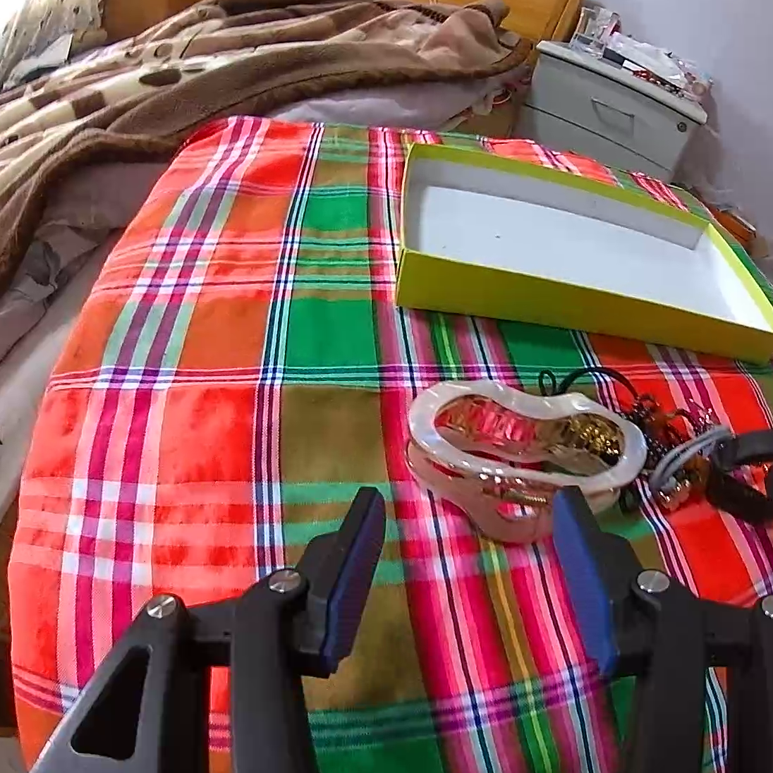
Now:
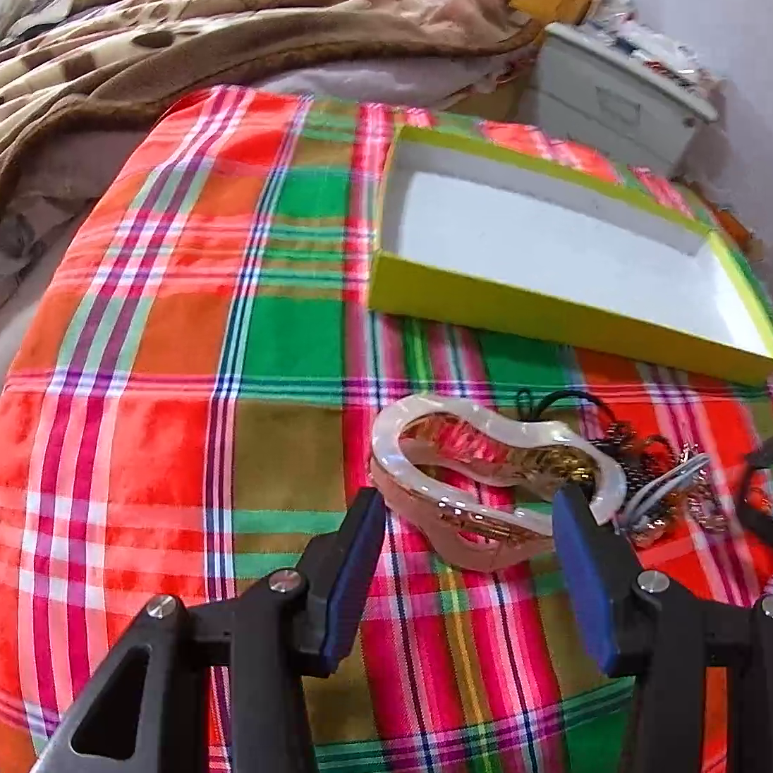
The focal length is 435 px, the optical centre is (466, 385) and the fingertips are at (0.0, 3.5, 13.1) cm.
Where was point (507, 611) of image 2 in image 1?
[545, 571]
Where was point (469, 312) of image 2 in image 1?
[490, 303]
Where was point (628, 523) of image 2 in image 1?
[656, 487]
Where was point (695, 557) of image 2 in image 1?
[718, 520]
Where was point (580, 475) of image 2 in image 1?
[603, 443]
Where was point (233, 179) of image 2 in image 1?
[260, 199]
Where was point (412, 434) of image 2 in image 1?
[444, 420]
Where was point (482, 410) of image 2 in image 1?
[507, 390]
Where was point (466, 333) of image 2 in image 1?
[488, 323]
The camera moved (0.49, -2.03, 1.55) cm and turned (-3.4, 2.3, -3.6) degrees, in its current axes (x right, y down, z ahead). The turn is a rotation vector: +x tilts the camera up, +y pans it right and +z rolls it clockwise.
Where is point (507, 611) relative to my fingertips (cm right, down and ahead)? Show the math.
Same point in image 1: (545, 571)
Lens distortion: too large to triangulate
Depth ≈ 14.4 cm
Right of the camera ≈ 1.5 cm
Down from the camera ≈ 8.3 cm
Offset = (right, down, depth) - fingertips = (1.5, 8.3, 14.4) - (0.0, 3.5, 13.1) = (1.5, 4.8, 1.3) cm
Between the fingers? no
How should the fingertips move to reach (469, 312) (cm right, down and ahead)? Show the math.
Same point in image 1: (490, 303)
Lens distortion: small
With the camera's turn undone = (490, 303) rotated by (3.4, -2.3, 3.6) degrees = (479, 277)
Parallax in y = 277 - 312 = -35 px
Pixels from centre = 277 - 385 = -108 px
Depth = (focal length × move down - pixels from centre × move ahead) / parallax = (435 × (-2.03) - (-108) × 1.55) / (-35) = (-883.05 - (-167.4)) / (-35) = -715.65 / (-35) = 20.4 cm
Right of the camera = (x - centre x) × depth / focal length = (469 - 466) × 20.4 / 435 = 0.1 cm
Down from the camera = (y - centre y) × depth / focal length = (312 - 385) × 20.4 / 435 = -3.4 cm
Offset = (right, down, depth) - fingertips = (0.1, -3.4, 20.4) - (0.0, 3.5, 13.1) = (0.1, -6.9, 7.3) cm
Between the fingers? no
